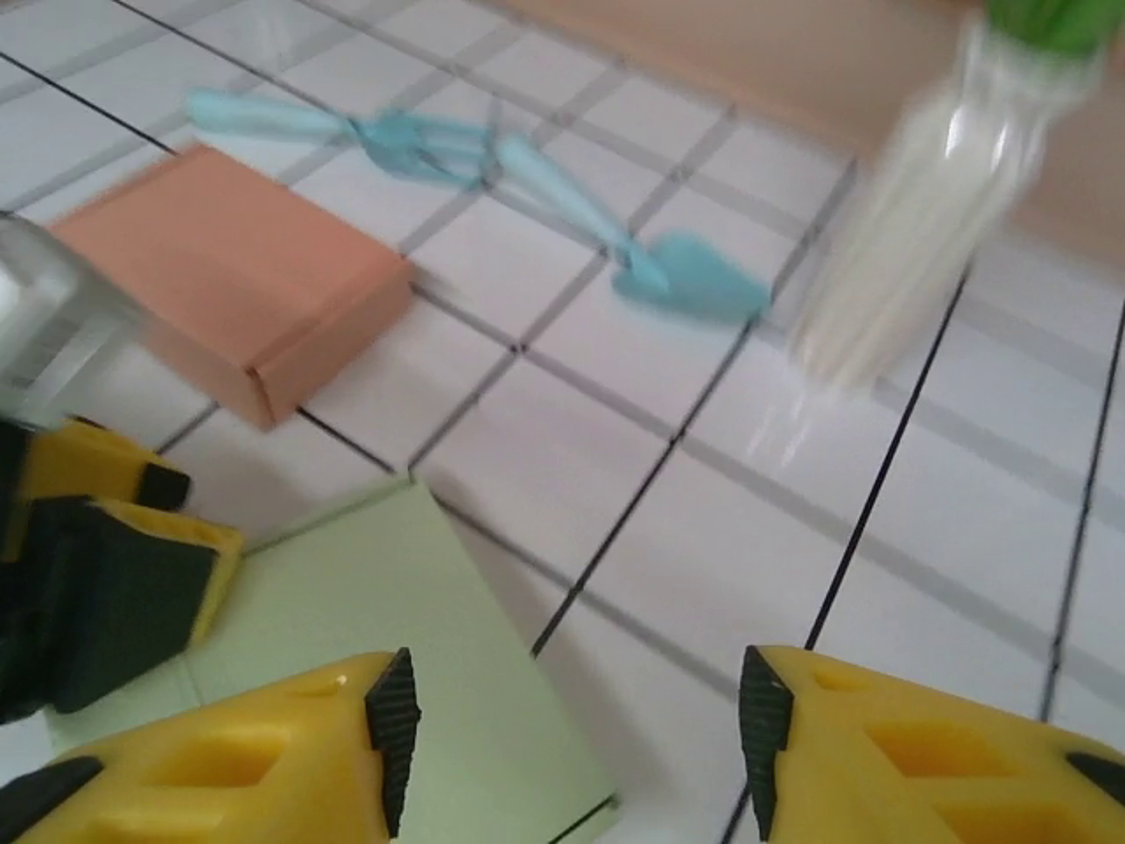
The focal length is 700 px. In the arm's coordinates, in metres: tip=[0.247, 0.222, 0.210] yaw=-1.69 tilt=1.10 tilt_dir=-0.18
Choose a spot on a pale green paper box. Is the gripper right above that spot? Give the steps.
Pale green paper box: at (377, 575)
Where the gripper would land: (520, 833)
Gap right in the picture: about -0.056 m
Gap up in the picture: about 0.085 m
Picture right, in the arm's axes = (cos(yaw), sin(yaw)) = (cos(-1.69), sin(-1.69)) = (-0.119, -0.993)
Picture up, in the arm's axes = (-sin(yaw), cos(yaw)) = (0.993, -0.119)
Move = gap right * picture right + gap up * picture up = -0.056 * (-0.119, -0.993) + 0.085 * (0.993, -0.119) = (0.091, 0.045) m
New position = tip + move = (0.247, 0.222) + (0.091, 0.045) = (0.338, 0.267) m
Length of the move = sqrt(0.091^2 + 0.045^2) = 0.102 m
Lined up (within 0.02 m)? 0.102 >= 0.02, so no
